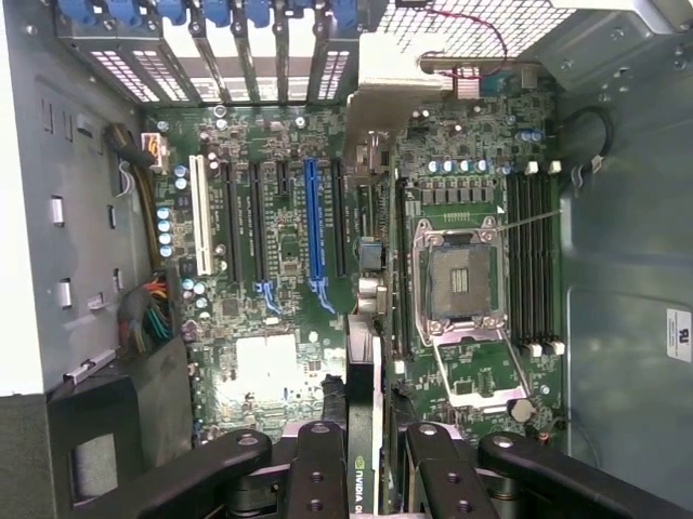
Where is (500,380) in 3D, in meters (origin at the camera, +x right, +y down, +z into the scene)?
(0.131, 0.098, 0.358)

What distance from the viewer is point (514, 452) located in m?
0.10

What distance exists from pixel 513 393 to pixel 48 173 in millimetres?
313

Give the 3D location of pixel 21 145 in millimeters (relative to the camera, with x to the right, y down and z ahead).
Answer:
(-131, -48, 170)

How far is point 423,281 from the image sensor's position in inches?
13.48

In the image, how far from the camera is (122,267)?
267 millimetres

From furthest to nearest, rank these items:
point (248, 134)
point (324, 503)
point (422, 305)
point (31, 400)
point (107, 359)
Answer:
point (422, 305) > point (248, 134) > point (107, 359) > point (31, 400) > point (324, 503)

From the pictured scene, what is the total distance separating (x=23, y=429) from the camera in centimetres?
17.2

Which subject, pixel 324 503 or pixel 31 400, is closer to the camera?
pixel 324 503

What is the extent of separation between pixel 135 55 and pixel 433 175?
0.717 feet

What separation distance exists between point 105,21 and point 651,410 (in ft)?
1.26

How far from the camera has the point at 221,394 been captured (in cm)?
32.7

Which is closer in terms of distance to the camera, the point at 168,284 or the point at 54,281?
the point at 54,281

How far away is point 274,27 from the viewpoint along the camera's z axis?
0.697 feet

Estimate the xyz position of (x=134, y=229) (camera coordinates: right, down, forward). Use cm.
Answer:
(-14.4, -2.4, 28.9)

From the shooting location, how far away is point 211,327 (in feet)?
1.06

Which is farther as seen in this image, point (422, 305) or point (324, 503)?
point (422, 305)

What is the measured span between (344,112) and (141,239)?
17.7cm

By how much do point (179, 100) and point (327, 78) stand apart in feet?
0.35

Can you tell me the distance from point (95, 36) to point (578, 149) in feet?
1.07

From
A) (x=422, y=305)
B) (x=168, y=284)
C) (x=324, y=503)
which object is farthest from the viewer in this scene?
(x=422, y=305)

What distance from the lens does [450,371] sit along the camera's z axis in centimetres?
35.1

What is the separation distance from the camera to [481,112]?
341 millimetres
